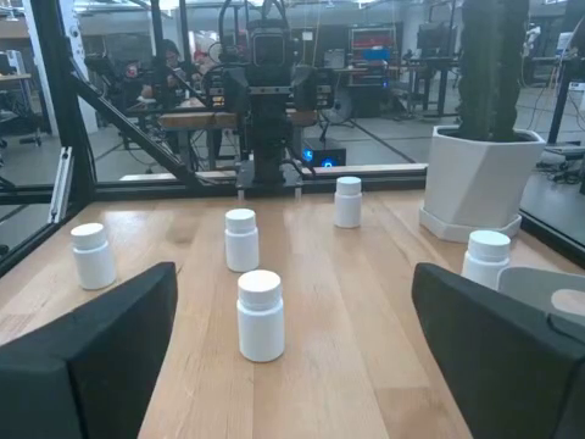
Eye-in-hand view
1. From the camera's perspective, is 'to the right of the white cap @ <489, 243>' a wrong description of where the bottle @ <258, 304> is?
Yes
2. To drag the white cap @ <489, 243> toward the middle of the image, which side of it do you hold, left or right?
Left
